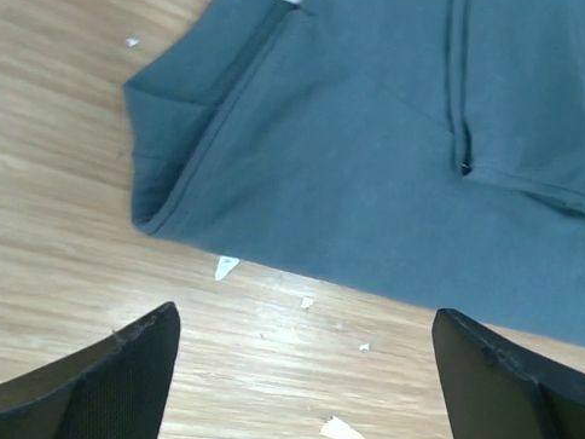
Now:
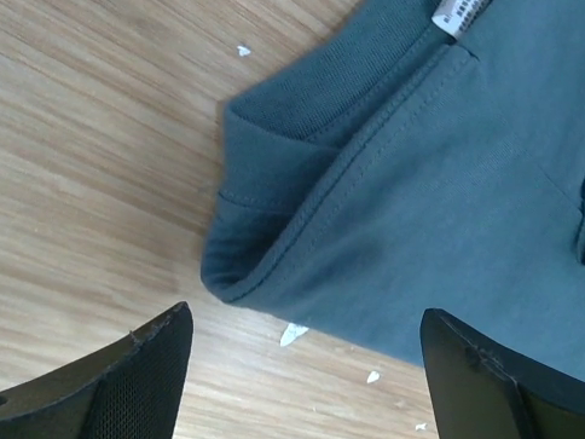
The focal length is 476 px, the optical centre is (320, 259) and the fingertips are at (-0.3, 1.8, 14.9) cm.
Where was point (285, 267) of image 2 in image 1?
[192, 200]
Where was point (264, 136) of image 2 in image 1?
[160, 104]
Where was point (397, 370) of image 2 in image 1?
[326, 294]
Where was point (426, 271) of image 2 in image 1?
[322, 197]
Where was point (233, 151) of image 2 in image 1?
[138, 119]
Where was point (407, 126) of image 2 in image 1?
[271, 78]
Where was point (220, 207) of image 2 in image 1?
[136, 164]
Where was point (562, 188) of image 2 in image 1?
[426, 113]
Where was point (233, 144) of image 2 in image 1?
[137, 113]
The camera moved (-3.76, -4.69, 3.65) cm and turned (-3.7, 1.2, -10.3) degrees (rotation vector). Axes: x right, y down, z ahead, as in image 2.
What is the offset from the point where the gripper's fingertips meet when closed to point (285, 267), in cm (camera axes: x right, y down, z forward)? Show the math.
In image 1: (192, 200)
Lens distortion: small
With the camera's turn undone = (192, 200) rotated by (3.7, -1.2, 10.3) degrees = (195, 145)
Disparity in y = 145 - 267 = -122 px
Pixels from centre = 145 - 259 = -114 px
Depth = (focal length × move down - pixels from centre × move ahead) / disparity = (476 × (-4.69) - (-114) × 3.65) / (-122) = (-2232.44 - (-416.1)) / (-122) = -1816.34 / (-122) = 14.9 cm
Right of the camera = (x - centre x) × depth / focal length = (285 - 320) × 14.9 / 476 = -1.1 cm
Down from the camera = (y - centre y) × depth / focal length = (267 - 259) × 14.9 / 476 = 0.3 cm
Offset = (right, down, depth) - fingertips = (-1.1, 0.3, 14.9) - (-0.3, 1.8, 14.9) = (-0.8, -1.5, 0.0) cm
Between the fingers? maybe
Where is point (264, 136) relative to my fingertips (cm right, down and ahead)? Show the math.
In image 1: (160, 104)
Lens distortion: small
With the camera's turn undone = (160, 104) rotated by (3.7, -1.2, 10.3) degrees = (179, 40)
Disparity in y = 40 - 136 = -96 px
Pixels from centre = 40 - 259 = -219 px
Depth = (focal length × move down - pixels from centre × move ahead) / disparity = (476 × (-4.69) - (-219) × 3.65) / (-96) = (-2232.44 - (-799.35)) / (-96) = -1433.09 / (-96) = 14.9 cm
Right of the camera = (x - centre x) × depth / focal length = (264 - 320) × 14.9 / 476 = -1.8 cm
Down from the camera = (y - centre y) × depth / focal length = (136 - 259) × 14.9 / 476 = -3.9 cm
Offset = (right, down, depth) - fingertips = (-1.8, -3.9, 14.9) - (-0.3, 1.8, 14.9) = (-1.5, -5.7, 0.0) cm
Between the fingers? no
